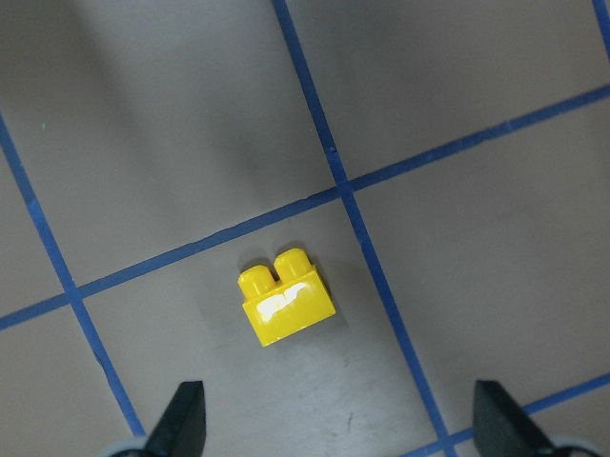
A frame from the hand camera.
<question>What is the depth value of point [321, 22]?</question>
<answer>about 34.5 centimetres</answer>
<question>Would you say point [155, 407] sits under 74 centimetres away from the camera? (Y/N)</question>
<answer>Y</answer>
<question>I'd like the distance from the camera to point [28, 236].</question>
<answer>about 35.6 centimetres</answer>
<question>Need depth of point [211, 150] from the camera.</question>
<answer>about 35.3 centimetres</answer>
